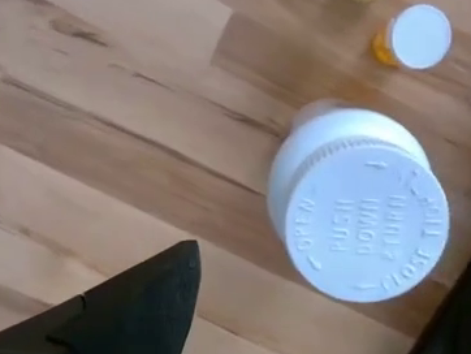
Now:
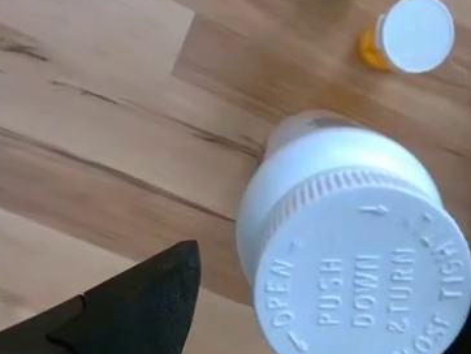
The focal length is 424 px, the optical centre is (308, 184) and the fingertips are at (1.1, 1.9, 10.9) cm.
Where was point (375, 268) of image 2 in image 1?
[375, 209]
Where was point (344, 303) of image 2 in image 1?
[350, 235]
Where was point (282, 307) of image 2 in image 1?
[305, 235]
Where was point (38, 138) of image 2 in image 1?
[94, 112]
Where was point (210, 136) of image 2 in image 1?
[241, 117]
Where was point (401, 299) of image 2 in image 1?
[393, 234]
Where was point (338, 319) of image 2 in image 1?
[346, 247]
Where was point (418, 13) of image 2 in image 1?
[421, 20]
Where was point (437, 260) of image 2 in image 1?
[422, 206]
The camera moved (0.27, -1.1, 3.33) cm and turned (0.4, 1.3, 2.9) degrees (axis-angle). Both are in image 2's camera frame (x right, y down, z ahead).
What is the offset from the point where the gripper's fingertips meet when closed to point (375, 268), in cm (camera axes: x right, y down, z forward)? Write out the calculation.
Same point in image 1: (375, 209)
Lens distortion: small
With the camera's turn undone = (375, 209) rotated by (-0.4, -1.3, -2.9) degrees = (366, 209)
Shift in y = 209 − 268 = -59 px
Pixels from centre = 209 − 184 = 25 px
Depth = (focal length × move down − pixels from centre × move ahead) / shift = (424 × (-1.1) − 25 × 3.33) / (-59) = (-466.4 − 83.25) / (-59) = -549.65 / (-59) = 9.3 cm
Right of the camera = (x − centre x) × depth / focal length = (375 − 308) × 9.3 / 424 = 1.5 cm
Down from the camera = (y − centre y) × depth / focal length = (268 − 184) × 9.3 / 424 = 1.8 cm
Offset = (right, down, depth) − fingertips = (1.5, 1.8, 9.3) − (1.1, 1.9, 10.9) = (0.4, -0.1, -1.6) cm
Would closing now pinch that exact spot? yes
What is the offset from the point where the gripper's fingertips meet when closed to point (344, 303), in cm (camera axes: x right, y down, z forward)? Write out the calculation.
Same point in image 1: (350, 235)
Lens distortion: small
With the camera's turn undone = (350, 235) rotated by (-0.4, -1.3, -2.9) degrees = (343, 236)
Shift in y = 236 − 303 = -67 px
Pixels from centre = 236 − 184 = 52 px
Depth = (focal length × move down − pixels from centre × move ahead) / shift = (424 × (-1.1) − 52 × 3.33) / (-67) = (-466.4 − 173.16) / (-67) = -639.56 / (-67) = 9.5 cm
Right of the camera = (x − centre x) × depth / focal length = (344 − 308) × 9.5 / 424 = 0.8 cm
Down from the camera = (y − centre y) × depth / focal length = (303 − 184) × 9.5 / 424 = 2.7 cm
Offset = (right, down, depth) − fingertips = (0.8, 2.7, 9.5) − (1.1, 1.9, 10.9) = (-0.3, 0.8, -1.4) cm
Would closing now pinch that exact spot? yes
